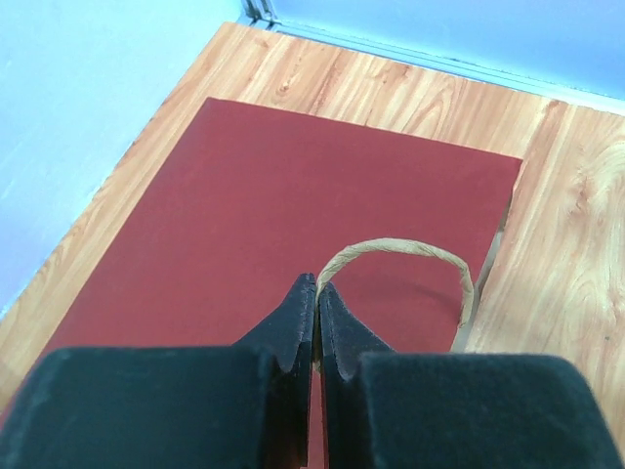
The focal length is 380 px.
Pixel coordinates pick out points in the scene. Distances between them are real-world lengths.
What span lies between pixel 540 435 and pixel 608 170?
429mm

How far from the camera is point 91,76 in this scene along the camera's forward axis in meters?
0.415

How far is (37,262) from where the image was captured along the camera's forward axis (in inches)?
17.36

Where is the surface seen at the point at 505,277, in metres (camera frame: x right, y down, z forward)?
(0.169, 0.036, 0.342)

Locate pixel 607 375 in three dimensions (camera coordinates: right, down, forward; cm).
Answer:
(23.0, 10.9, 29.9)

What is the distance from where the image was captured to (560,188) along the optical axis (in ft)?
1.193

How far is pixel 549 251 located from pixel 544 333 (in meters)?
0.075

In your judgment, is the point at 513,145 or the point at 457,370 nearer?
the point at 457,370

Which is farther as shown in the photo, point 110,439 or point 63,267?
point 63,267

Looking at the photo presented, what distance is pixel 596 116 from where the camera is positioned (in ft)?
1.259

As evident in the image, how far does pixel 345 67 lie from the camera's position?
471mm

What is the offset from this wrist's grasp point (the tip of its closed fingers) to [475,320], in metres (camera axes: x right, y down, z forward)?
(0.138, 0.054, 0.184)

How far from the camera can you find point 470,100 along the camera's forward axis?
420 millimetres

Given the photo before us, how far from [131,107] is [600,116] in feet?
1.736

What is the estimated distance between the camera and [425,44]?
19.81 inches

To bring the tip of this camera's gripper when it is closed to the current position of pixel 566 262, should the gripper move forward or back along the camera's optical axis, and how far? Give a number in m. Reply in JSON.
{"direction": "forward", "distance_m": 0.188}

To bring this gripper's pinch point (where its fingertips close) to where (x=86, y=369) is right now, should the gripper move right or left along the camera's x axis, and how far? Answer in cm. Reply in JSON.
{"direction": "left", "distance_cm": 2.0}

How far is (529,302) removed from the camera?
1.085 ft

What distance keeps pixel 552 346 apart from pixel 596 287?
0.066 meters

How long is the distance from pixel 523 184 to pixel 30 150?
0.501m

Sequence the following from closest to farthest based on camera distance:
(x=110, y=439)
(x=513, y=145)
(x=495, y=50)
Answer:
(x=110, y=439), (x=513, y=145), (x=495, y=50)

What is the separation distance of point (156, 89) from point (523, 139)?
44.6cm

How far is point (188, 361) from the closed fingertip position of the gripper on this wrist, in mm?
116

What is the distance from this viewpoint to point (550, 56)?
435 mm

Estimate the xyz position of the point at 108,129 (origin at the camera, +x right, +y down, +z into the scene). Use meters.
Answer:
(-0.254, -0.131, 0.457)

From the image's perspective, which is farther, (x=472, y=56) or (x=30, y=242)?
(x=472, y=56)

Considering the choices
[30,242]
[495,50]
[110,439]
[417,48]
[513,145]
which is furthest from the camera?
[417,48]
